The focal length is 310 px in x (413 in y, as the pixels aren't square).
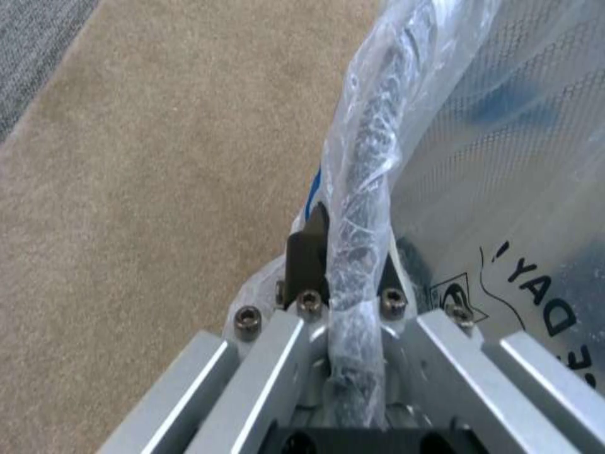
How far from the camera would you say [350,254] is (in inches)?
3.96

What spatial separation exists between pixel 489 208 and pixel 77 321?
1.214 ft

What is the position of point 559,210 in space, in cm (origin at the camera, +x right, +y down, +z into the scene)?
(14.3, -0.8, 16.9)

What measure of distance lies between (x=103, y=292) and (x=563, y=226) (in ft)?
1.265

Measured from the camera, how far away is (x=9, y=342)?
28.3cm

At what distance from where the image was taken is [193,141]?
1.288 feet

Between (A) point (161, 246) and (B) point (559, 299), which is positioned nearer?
(B) point (559, 299)

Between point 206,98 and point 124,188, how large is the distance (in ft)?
0.461

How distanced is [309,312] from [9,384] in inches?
13.13

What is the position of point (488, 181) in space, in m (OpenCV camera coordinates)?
(0.116, -0.022, 0.190)

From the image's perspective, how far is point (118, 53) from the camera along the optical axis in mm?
407

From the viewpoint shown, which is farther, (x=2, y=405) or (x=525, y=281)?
(x=2, y=405)

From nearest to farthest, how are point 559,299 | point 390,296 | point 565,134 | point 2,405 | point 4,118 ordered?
point 390,296
point 565,134
point 559,299
point 2,405
point 4,118

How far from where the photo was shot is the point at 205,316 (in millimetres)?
331

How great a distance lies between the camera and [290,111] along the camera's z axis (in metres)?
0.443

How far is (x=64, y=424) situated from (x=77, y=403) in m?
0.014

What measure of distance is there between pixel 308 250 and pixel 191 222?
0.278 metres

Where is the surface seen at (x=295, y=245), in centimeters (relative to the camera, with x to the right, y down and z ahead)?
(-0.3, 0.5, 11.8)

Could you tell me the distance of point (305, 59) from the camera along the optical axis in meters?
0.481

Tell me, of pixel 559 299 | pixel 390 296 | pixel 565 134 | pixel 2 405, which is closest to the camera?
pixel 390 296

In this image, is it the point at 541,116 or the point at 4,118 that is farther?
the point at 4,118

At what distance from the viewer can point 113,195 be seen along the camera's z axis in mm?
348

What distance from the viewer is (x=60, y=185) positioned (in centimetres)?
33.8
